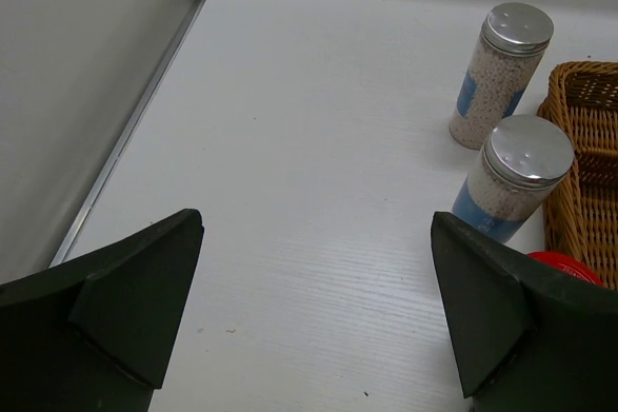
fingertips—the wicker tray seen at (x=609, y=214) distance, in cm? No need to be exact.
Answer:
The fingertips are 39 centimeters from the wicker tray seen at (x=609, y=214).
